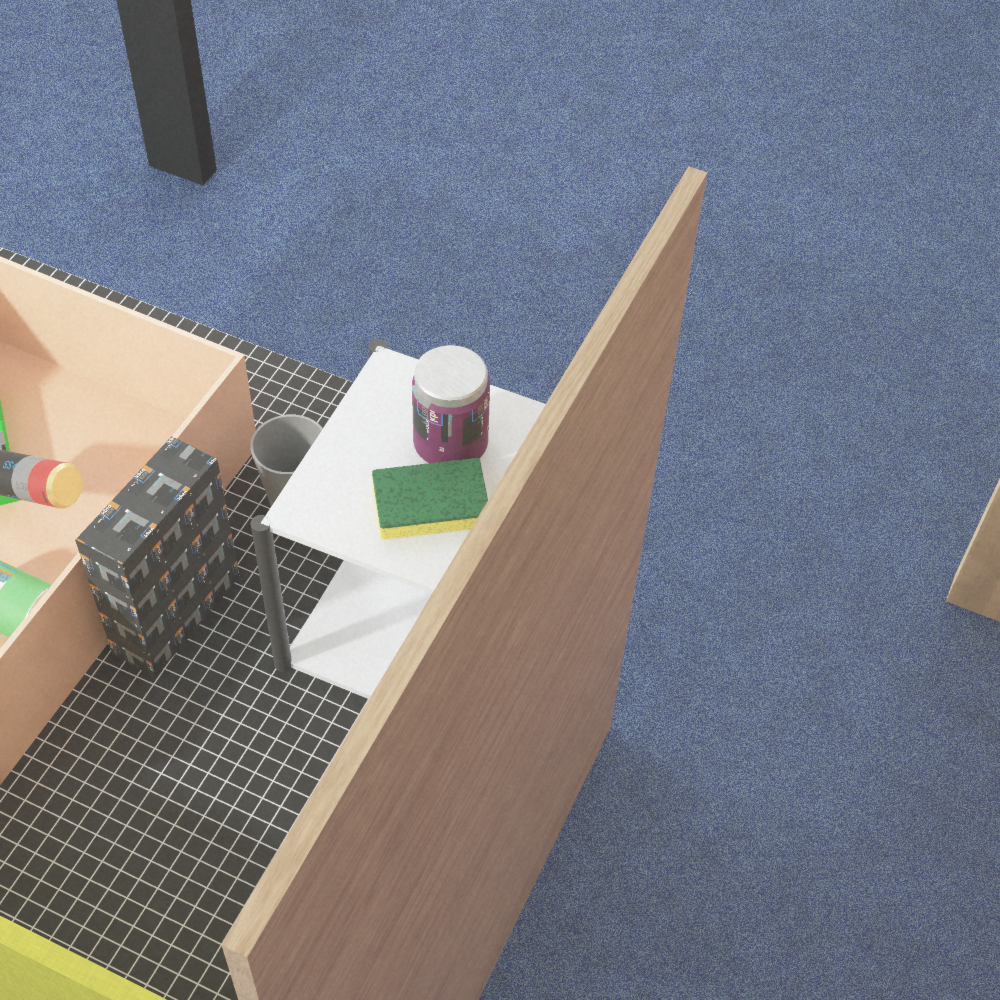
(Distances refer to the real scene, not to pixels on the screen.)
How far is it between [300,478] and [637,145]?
1.877m

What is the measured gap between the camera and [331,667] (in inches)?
69.72

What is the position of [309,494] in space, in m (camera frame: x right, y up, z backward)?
(-0.193, 0.006, -1.586)

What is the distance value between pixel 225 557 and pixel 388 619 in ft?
0.656

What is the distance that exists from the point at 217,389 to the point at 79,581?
0.920 feet

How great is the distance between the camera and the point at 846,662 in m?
2.522

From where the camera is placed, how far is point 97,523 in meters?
1.616

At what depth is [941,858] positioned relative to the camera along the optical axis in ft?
7.619

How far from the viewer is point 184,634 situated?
5.856 feet

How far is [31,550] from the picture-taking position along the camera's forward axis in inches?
73.33

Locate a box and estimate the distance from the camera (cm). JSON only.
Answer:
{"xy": [160, 555], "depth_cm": 165.0}

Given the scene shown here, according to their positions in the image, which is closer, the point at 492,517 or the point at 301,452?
the point at 492,517

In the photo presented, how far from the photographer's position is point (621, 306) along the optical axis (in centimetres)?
142.5

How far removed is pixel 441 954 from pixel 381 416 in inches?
24.11

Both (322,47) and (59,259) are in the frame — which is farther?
(322,47)

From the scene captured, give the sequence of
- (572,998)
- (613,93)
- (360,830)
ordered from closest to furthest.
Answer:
(360,830)
(572,998)
(613,93)

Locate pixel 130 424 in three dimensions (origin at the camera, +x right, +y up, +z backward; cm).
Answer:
(-46.8, 9.6, -198.2)

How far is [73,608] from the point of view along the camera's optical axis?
1684 millimetres
